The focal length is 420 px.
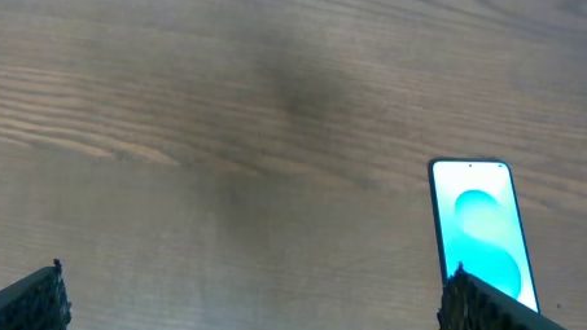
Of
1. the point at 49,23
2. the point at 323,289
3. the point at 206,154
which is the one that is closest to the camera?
the point at 323,289

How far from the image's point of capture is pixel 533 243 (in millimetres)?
394

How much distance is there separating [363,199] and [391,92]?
4.63 inches

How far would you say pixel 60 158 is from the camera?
362 mm

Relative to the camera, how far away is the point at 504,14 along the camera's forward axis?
48.1 cm

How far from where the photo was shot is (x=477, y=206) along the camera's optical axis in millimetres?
390

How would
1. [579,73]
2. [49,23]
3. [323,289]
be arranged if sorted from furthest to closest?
[579,73]
[49,23]
[323,289]

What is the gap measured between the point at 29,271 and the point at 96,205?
7.3 centimetres

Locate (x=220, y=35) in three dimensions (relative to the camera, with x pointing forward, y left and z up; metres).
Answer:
(0.426, 0.076, 0.134)

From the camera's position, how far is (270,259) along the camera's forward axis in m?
0.358

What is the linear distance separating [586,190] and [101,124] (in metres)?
0.460

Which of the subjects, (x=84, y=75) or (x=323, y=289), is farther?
(x=84, y=75)

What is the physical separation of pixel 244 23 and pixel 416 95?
0.628 ft

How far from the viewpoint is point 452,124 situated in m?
0.425

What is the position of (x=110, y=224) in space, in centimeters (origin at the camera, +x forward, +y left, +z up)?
(35.0, 15.6, -5.1)

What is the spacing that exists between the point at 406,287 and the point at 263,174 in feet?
0.509

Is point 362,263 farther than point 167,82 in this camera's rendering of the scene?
No

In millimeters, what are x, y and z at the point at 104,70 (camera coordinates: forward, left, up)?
(397, 186, 93)

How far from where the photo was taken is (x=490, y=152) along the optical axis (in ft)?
1.377

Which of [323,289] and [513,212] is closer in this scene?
[323,289]

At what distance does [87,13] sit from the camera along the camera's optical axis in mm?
416

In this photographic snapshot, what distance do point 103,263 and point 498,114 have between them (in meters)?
0.397

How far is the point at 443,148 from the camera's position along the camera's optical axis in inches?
16.32
